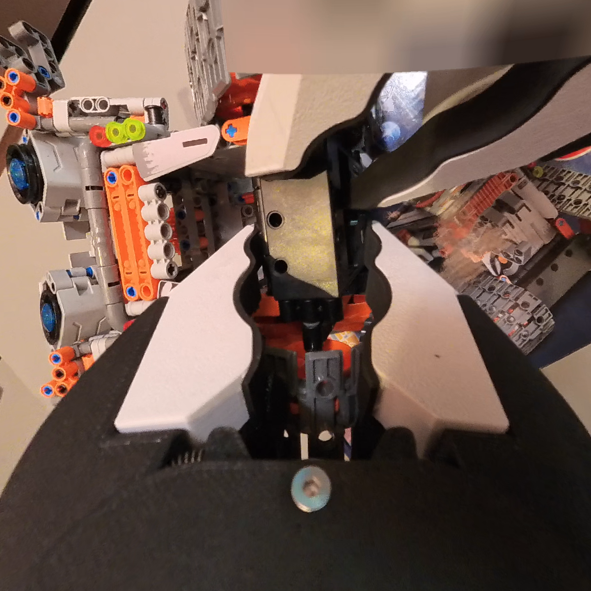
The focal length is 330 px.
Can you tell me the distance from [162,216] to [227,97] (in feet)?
0.174

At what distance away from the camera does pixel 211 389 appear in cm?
7.1

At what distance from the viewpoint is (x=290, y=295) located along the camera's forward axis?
11.5 centimetres

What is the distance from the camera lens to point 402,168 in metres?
0.097

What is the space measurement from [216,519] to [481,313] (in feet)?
0.241

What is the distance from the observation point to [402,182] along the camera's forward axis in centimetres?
9.6

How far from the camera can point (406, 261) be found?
10.4 centimetres

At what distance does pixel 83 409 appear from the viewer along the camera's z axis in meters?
0.070

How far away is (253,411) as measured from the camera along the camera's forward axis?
0.260 feet

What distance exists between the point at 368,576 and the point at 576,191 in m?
0.204

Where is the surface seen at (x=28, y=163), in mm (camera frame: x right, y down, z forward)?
(-127, -65, 161)

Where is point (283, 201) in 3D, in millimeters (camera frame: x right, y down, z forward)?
(-3, -32, 108)

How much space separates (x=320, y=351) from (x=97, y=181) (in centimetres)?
11.3

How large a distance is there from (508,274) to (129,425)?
7.73 inches

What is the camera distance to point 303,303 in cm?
11.7

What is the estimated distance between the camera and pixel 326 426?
0.365ft

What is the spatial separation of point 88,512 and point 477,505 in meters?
0.057

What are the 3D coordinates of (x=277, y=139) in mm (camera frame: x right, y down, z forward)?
(-4, -40, 80)
